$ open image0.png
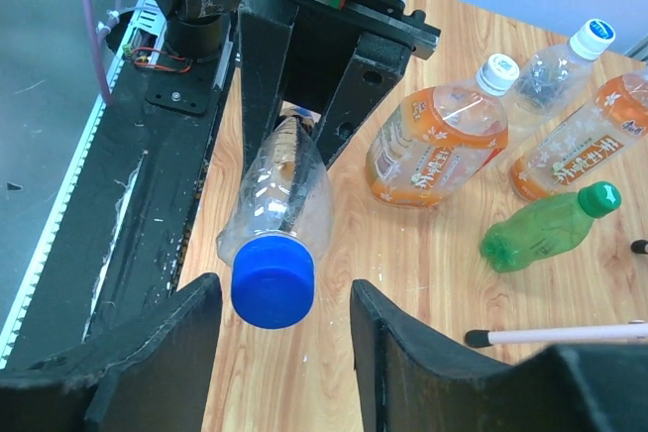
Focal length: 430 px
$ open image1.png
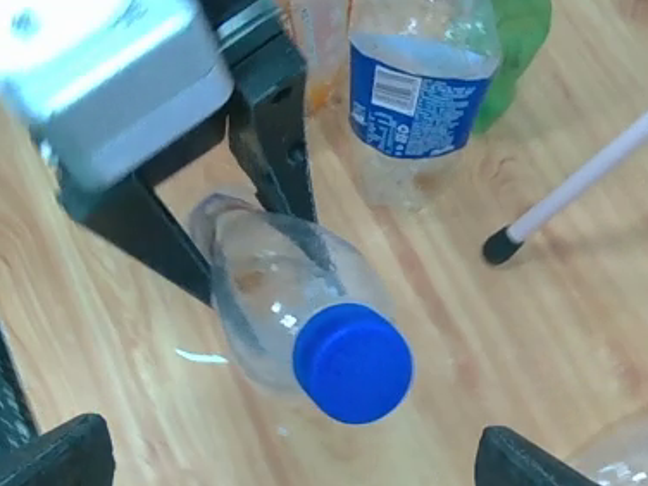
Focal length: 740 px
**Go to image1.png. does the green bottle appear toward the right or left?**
right

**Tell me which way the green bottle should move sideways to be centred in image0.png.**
left

